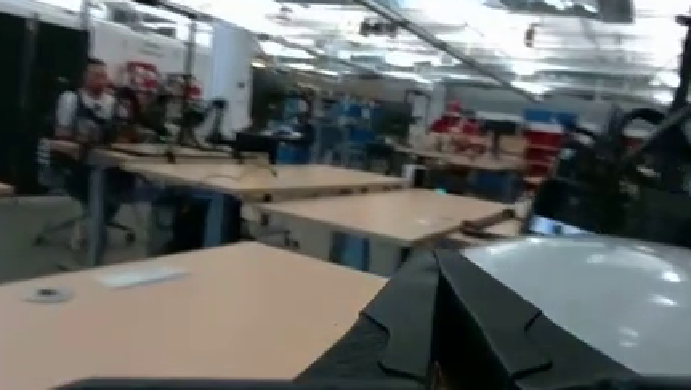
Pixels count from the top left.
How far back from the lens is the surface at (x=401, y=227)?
2.05 metres from the camera.
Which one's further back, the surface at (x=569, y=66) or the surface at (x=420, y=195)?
It would be the surface at (x=569, y=66).
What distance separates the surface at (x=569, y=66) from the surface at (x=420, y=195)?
It's about 2.63 metres.
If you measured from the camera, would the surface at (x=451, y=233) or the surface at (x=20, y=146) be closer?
The surface at (x=451, y=233) is the nearer one.
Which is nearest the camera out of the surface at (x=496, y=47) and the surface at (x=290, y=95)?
Looks like the surface at (x=290, y=95).
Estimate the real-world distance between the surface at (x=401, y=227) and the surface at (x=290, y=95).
Estimated: 2.35 metres.
